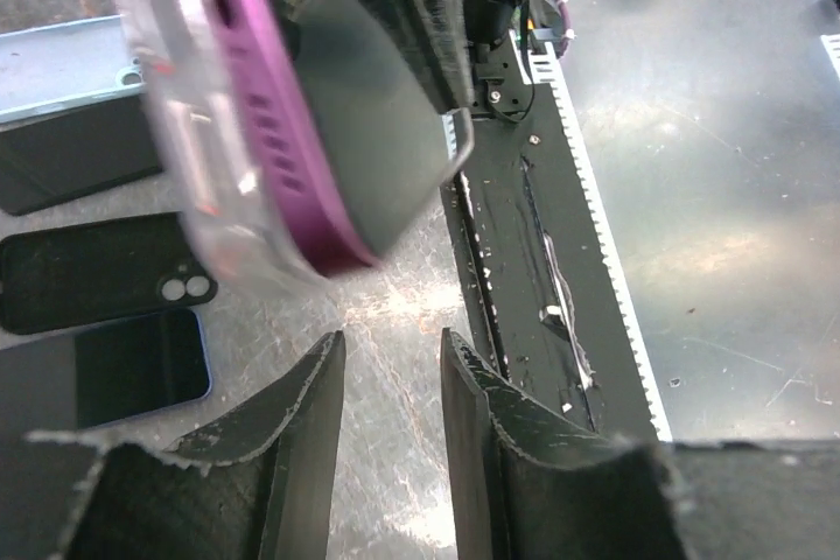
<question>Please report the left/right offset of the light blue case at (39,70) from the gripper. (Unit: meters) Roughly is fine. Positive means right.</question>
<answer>-0.29</answer>
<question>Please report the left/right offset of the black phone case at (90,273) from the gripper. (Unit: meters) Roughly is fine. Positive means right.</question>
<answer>-0.23</answer>
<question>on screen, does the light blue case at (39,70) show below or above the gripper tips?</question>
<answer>above</answer>
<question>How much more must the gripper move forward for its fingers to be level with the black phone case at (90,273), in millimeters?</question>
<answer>164</answer>
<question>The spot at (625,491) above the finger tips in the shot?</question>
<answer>no</answer>
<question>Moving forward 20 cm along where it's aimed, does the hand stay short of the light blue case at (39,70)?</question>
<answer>yes</answer>
